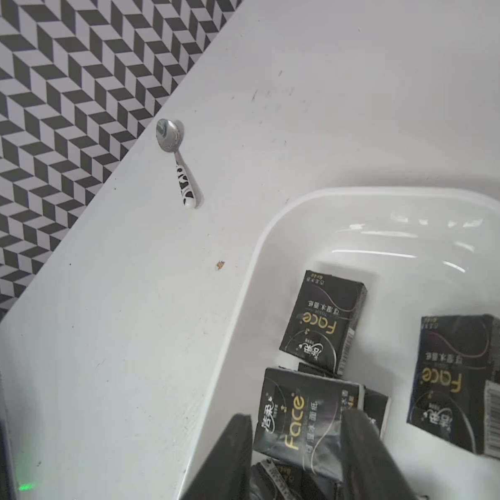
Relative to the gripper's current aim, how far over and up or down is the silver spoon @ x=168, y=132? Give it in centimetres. left 15.6 and up 5.8
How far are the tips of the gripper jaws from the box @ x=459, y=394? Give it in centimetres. 10.9
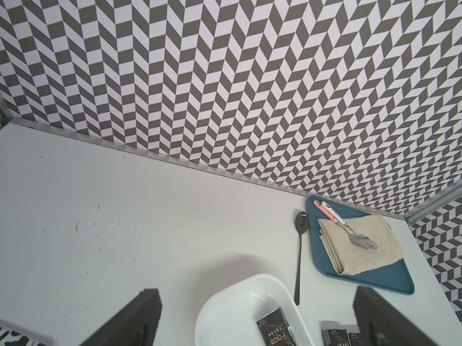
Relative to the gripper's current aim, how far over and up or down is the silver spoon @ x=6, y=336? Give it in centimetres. left 29.3 and down 19.2
